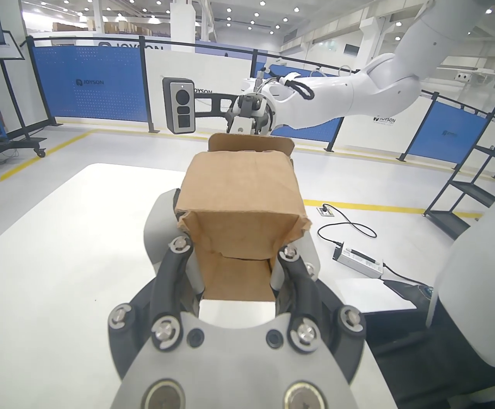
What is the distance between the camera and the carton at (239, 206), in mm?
96 mm

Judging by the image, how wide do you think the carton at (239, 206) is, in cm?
6.6 cm

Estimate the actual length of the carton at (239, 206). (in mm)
116 mm

